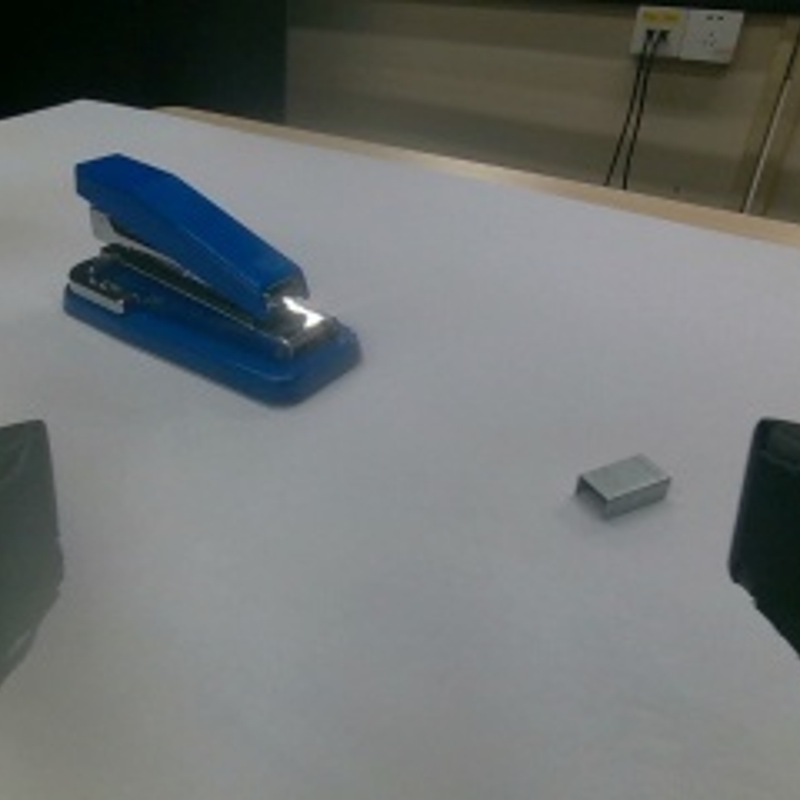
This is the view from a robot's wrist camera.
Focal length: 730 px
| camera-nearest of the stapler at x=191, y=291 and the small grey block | small grey block |
